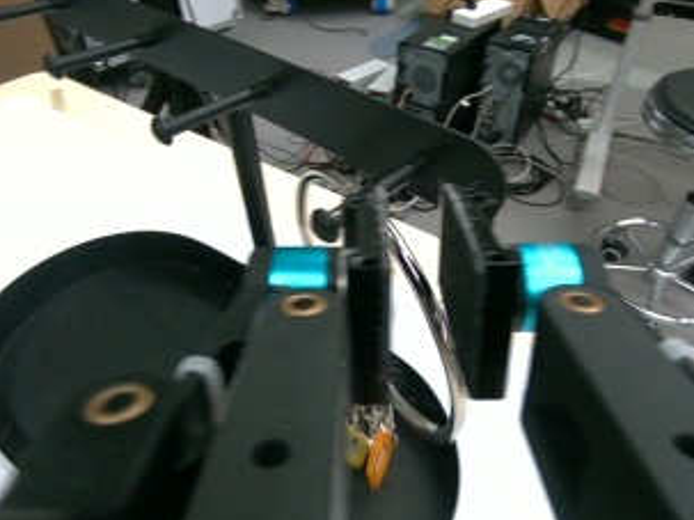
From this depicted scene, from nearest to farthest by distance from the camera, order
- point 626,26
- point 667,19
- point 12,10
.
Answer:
1. point 12,10
2. point 667,19
3. point 626,26

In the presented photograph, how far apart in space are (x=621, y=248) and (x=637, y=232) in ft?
0.274

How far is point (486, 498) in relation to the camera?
0.245 m

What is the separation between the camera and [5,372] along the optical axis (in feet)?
1.005

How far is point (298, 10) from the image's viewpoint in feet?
8.721

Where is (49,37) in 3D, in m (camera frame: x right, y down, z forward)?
(-1.005, -0.753, 1.721)

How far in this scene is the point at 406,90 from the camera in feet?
4.966

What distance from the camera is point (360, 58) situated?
217.6cm

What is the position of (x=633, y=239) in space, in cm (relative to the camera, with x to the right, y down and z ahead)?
(75.8, -5.4, 127.3)

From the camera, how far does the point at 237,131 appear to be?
0.689 feet

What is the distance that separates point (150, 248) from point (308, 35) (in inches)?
90.05

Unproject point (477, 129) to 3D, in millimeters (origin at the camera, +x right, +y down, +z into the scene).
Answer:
(439, -438, 1643)

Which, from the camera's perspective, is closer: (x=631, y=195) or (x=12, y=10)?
(x=12, y=10)

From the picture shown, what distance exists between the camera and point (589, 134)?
159.5 centimetres

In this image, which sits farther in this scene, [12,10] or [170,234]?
[170,234]

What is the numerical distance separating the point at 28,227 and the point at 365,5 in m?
2.703

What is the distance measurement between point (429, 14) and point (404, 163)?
2.729 m

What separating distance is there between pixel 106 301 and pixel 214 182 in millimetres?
148

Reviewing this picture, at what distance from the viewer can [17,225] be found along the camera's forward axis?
1.340 feet

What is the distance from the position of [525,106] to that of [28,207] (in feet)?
4.931

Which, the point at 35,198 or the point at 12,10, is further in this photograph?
the point at 35,198

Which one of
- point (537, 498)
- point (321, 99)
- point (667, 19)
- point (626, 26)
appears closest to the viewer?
point (321, 99)

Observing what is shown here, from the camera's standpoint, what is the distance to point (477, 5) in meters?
1.563
